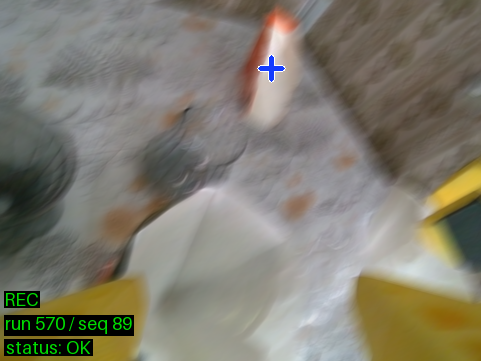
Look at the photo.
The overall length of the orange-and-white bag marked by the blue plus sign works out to 17.8 cm.
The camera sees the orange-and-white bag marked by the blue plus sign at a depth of 46.1 cm.
